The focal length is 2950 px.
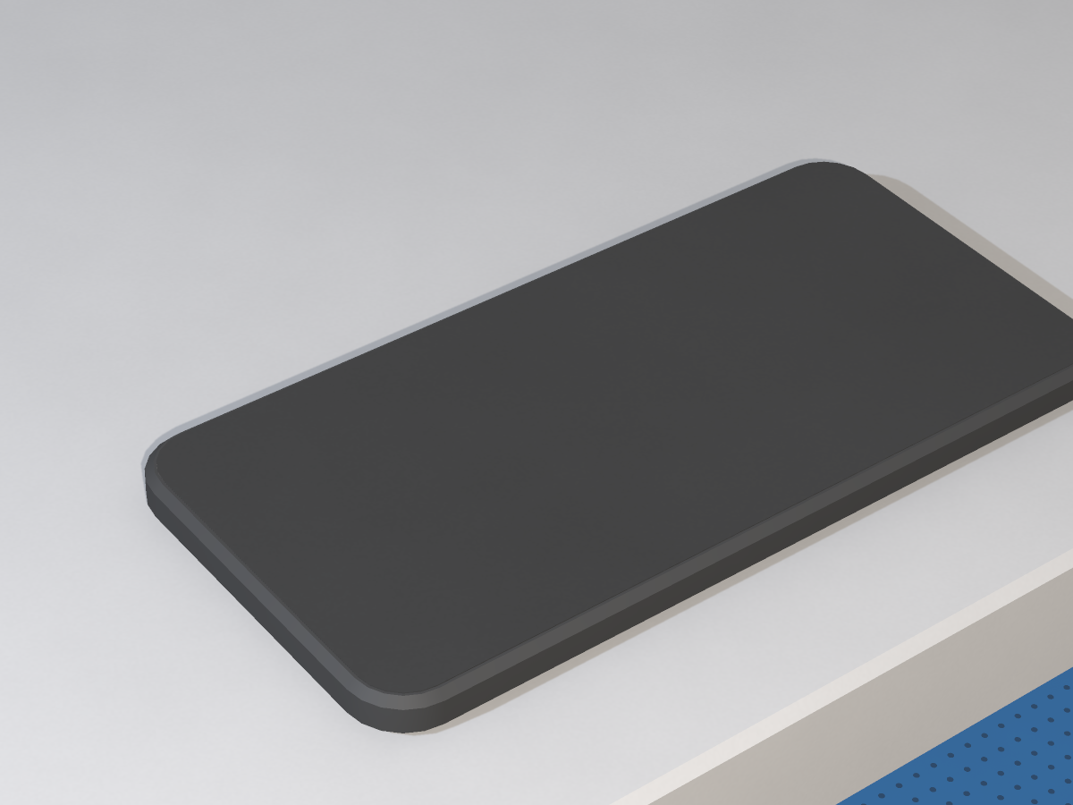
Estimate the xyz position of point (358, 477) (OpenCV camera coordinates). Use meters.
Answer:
(-0.029, 0.012, 0.483)

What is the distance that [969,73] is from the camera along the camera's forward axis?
599 mm

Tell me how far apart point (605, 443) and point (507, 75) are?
0.125m

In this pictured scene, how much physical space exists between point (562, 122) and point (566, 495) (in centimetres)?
12.1

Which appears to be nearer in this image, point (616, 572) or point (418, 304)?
point (616, 572)

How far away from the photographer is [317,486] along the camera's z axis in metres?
0.481

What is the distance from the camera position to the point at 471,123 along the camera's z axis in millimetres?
578

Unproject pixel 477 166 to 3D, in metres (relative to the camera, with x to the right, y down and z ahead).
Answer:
(-0.011, -0.045, 0.567)

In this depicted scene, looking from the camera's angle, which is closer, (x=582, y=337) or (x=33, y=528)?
(x=33, y=528)

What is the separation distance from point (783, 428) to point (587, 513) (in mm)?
40

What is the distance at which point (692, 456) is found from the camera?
1.607 ft

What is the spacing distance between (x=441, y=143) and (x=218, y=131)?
43 mm

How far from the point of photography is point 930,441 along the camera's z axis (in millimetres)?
496

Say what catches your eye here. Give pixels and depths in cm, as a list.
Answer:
- phone (606,440): 49.2 cm

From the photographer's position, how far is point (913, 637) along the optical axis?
470 mm

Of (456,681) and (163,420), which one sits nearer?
(456,681)

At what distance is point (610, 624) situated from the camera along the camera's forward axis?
1.519 feet

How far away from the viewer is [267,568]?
1.526ft
